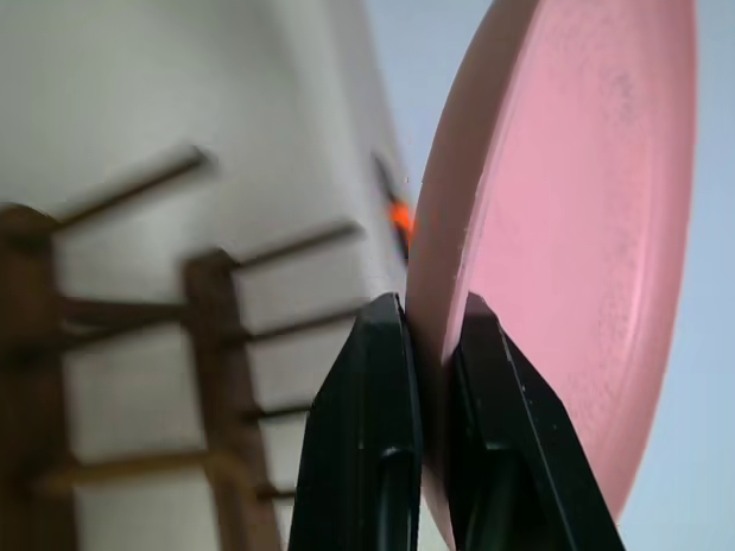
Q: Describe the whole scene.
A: A dark two-fingered gripper is holding a pink plate by its rim, and the plate is tilted on its edge. On the left, a brown wooden rack with pegs stands out of focus on a pale surface. A small black and orange object is partly visible behind the plate.
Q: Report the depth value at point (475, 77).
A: 7.6 centimetres
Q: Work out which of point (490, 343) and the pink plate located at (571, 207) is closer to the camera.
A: Point (490, 343)
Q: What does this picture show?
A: It shows a gripper holding a pink plate near a blurry brown wooden rack.
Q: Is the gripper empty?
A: No, it is holding a pink plate.
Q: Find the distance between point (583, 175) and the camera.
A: 16.4 centimetres
